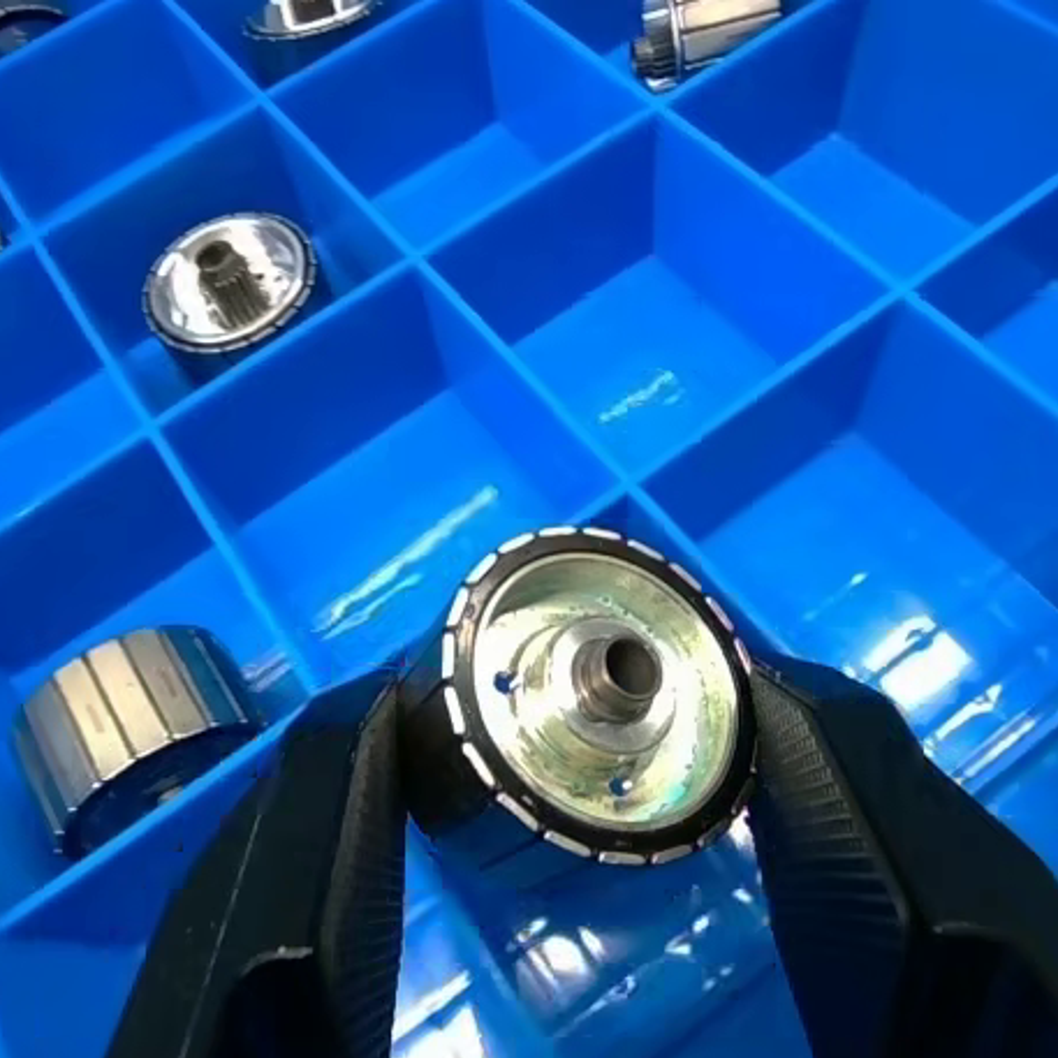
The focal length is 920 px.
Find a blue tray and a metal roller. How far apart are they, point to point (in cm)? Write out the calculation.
Blue tray: pixel (883, 313), depth ≈ 14.1 cm
Metal roller: pixel (137, 716), depth ≈ 13.0 cm
Gap across the image ≈ 12.6 cm
Depth gap = 14.1 - 13.0 = 1.1 cm
Total distance = √(gap across the image² + depth gap²) = √(12.6² + 1.1²) = 12.6 cm
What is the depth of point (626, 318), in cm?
19.0
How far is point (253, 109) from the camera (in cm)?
18.2
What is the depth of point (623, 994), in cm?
11.8
